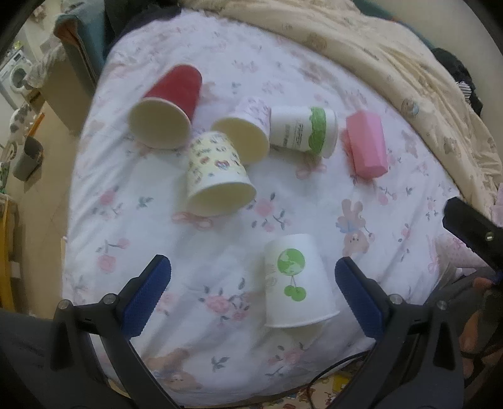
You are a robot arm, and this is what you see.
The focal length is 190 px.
Input: If the image were flipped left-to-right, on which side of the pink block-shaped cup seen at 364,125 would the cartoon cup seen at 219,186 be, left or right?
Output: right
Input: Which has less clearance from the photo's top edge, the cartoon cup seen at 219,186 or the red cup seen at 159,120?
Output: the red cup
Input: If a fog effect that thickens with distance were added to this image, which of the pink block-shaped cup seen at 364,125 or the cartoon cup seen at 219,186 would look more washed out?
Output: the pink block-shaped cup
Input: To push the red cup seen at 159,120 off the nearer of the photo's left and right edges, which side of it do I poke, left or right?
Output: right
Input: To move the red cup seen at 159,120 away from the middle of the image, do I slide it left or right?
Output: left
